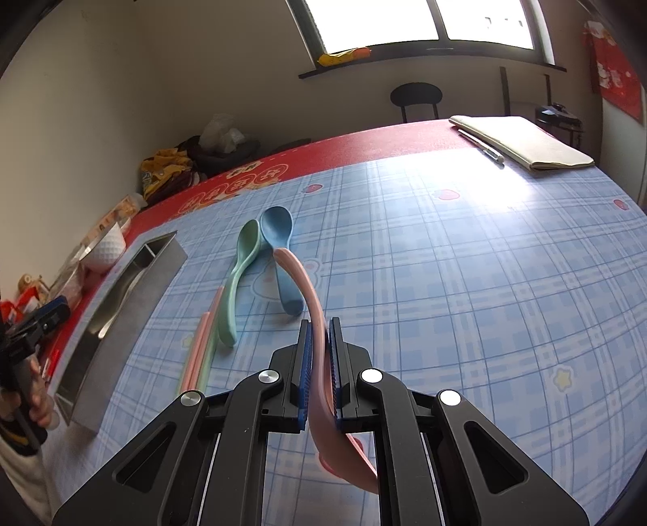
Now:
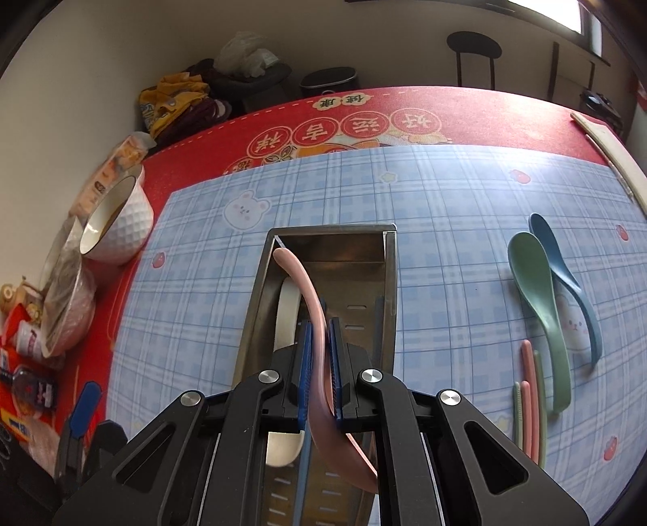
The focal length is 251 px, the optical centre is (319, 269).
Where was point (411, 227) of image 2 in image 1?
[210, 237]
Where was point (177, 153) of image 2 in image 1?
[152, 211]
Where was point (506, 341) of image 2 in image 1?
[215, 289]
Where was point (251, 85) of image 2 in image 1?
[223, 160]
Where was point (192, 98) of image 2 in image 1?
[174, 170]
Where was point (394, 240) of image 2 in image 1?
[173, 236]
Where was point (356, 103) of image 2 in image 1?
[249, 170]
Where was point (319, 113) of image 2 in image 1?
[225, 180]
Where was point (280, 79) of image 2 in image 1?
[248, 154]
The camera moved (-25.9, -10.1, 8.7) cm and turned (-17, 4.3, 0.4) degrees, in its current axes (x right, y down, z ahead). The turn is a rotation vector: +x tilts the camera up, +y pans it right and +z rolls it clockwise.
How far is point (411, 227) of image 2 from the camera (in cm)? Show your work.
In image 1: (210, 237)
Lens distortion: too large to triangulate
Estimated depth: about 20.5 cm
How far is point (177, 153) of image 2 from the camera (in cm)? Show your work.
In image 1: (152, 211)
Lens distortion: too large to triangulate
Estimated depth: about 43.3 cm
